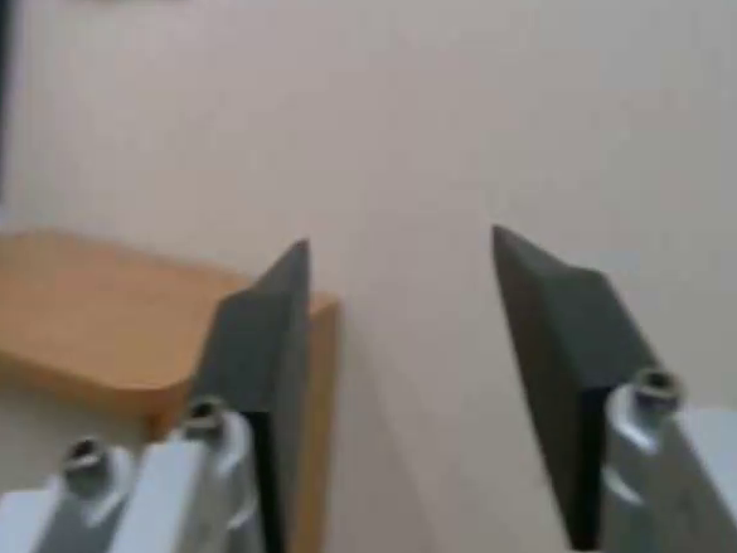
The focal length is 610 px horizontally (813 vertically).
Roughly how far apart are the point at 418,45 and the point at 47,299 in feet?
1.287

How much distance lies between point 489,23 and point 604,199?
17.2cm

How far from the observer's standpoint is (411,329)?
0.652 m

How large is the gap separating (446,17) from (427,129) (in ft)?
0.289

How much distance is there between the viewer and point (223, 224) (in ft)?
2.308

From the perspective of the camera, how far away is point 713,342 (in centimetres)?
57.2

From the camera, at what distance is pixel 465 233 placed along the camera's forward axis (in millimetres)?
628

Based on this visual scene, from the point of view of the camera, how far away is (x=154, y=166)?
0.723 metres

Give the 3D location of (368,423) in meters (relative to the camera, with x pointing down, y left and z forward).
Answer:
(0.119, 0.001, 0.673)

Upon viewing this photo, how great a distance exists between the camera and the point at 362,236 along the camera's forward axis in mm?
659

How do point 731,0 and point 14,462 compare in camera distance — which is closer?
point 14,462

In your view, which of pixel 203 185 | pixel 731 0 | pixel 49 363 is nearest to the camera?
pixel 49 363

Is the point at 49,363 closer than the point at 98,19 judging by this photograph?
Yes

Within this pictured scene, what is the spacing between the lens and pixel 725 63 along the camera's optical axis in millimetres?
551

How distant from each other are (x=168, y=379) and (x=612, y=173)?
1.416ft

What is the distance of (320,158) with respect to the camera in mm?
665

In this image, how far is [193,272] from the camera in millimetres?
668

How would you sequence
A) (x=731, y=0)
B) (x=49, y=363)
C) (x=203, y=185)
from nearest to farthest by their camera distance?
(x=49, y=363) < (x=731, y=0) < (x=203, y=185)

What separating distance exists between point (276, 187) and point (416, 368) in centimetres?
21.5

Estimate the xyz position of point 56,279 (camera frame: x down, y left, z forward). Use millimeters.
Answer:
(1, 280, 542)

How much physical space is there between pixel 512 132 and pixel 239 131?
30.1 centimetres

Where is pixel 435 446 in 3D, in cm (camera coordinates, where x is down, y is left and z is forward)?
(13.3, -6.9, 65.4)

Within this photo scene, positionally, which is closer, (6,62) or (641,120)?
(641,120)
